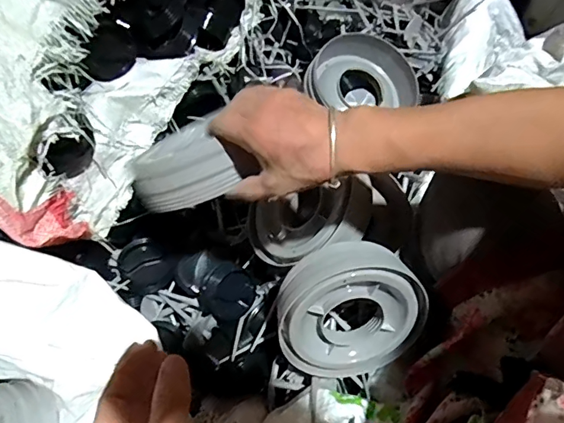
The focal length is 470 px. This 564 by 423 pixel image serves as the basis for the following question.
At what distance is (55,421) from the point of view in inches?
19.40

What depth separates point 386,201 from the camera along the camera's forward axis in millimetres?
602

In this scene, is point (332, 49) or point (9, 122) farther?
point (332, 49)

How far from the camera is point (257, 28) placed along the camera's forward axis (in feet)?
2.325

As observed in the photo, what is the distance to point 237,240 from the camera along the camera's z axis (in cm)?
64.0

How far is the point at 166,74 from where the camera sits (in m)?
0.602

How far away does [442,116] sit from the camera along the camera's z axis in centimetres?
35.1

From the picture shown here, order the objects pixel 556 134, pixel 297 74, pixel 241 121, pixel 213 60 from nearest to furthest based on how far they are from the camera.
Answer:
pixel 556 134
pixel 241 121
pixel 213 60
pixel 297 74

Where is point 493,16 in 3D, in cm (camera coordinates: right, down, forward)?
(39.0, -36.1, 86.3)

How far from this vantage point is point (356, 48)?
70.8cm

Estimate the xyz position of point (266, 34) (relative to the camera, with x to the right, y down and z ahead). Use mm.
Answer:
(-25, -282, 743)

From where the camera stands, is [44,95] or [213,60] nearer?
[44,95]

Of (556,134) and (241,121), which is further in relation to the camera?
(241,121)

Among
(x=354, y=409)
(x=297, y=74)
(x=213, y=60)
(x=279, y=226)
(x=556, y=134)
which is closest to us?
(x=556, y=134)

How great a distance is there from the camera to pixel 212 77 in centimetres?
65.6

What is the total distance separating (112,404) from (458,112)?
12.44 inches

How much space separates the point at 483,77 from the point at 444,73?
0.160 meters

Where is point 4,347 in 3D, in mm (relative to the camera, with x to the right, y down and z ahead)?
(-236, 115, 396)

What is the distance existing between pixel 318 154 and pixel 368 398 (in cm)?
31.9

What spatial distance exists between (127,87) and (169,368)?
0.427 meters

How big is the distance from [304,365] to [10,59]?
0.445m

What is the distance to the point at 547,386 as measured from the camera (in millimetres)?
287

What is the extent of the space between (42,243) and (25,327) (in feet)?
0.372
